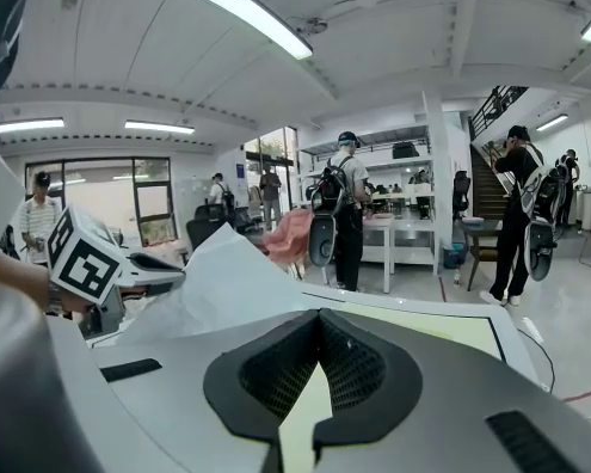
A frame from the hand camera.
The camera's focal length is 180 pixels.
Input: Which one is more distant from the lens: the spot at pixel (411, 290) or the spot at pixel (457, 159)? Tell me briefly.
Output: My answer is the spot at pixel (457, 159).
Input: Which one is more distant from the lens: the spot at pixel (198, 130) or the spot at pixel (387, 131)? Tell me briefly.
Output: My answer is the spot at pixel (198, 130).
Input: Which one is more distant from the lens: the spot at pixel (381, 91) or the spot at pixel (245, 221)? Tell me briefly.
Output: My answer is the spot at pixel (245, 221).
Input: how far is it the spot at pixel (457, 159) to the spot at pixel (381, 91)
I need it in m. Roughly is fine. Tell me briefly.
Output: 2.9 m
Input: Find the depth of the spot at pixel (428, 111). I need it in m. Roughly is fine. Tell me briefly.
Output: Roughly 1.7 m.
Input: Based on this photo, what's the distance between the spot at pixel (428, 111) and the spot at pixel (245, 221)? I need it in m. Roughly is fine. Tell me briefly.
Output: roughly 4.9 m
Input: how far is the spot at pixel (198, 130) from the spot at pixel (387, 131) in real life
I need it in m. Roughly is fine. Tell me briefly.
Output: The distance is about 4.0 m.
